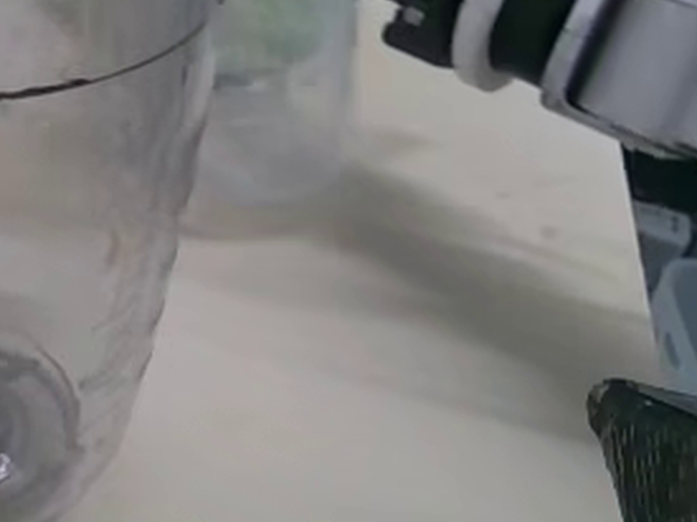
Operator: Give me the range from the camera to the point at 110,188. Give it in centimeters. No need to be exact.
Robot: I'd estimate 18 cm.
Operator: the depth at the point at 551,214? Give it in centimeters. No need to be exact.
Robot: 47 cm or so.
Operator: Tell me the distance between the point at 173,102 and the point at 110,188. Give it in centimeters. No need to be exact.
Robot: I get 2 cm.
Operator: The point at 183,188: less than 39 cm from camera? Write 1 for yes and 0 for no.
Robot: 1
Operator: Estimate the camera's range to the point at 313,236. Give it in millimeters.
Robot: The point at 313,236 sits about 413 mm away.
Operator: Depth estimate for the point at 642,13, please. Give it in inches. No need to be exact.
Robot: The point at 642,13 sits about 15 in away.
